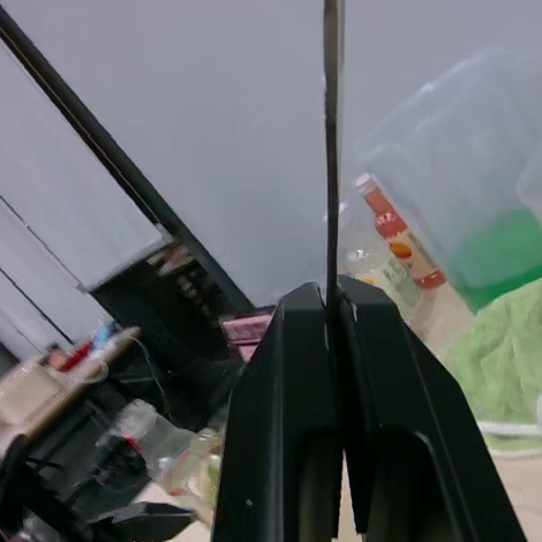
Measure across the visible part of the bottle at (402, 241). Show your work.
True size: about 20.1 cm
Opposite edges: (357, 180), (435, 286)
Apparent size = sqrt((435 - 357)^2 + (286 - 180)^2) = 132 px
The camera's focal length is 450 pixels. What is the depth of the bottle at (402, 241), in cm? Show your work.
Depth = focal length * true size / apparent size = 450 * 20.1 / 132 = 68.5 cm
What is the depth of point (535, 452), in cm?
37.6
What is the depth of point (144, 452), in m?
0.463
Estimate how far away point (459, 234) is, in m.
0.507
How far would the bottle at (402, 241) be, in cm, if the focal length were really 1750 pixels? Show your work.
Depth = focal length * true size / apparent size = 1750 * 20.1 / 132 = 266.5 cm
